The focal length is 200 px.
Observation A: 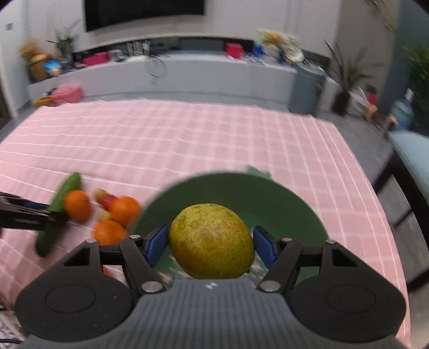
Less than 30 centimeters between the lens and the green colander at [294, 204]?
yes
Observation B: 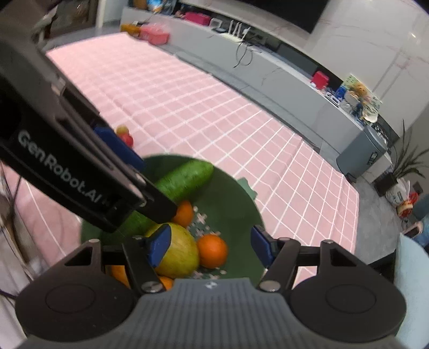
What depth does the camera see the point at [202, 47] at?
I'd estimate 157.3 centimeters.
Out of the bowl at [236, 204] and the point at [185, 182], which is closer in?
The point at [185, 182] is in front.
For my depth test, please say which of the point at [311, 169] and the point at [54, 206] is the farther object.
The point at [311, 169].
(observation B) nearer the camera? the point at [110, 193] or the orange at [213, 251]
Going with the point at [110, 193].
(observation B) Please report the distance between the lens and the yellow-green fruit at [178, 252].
That's 19.1 centimeters.
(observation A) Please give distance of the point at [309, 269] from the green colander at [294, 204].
Estimated: 7.4 centimeters.
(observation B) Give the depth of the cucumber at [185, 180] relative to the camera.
The depth is 21.5 centimeters.
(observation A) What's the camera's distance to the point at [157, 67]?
Approximately 143.1 centimeters.
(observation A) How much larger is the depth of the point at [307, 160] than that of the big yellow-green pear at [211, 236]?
Approximately 26.4 centimeters.
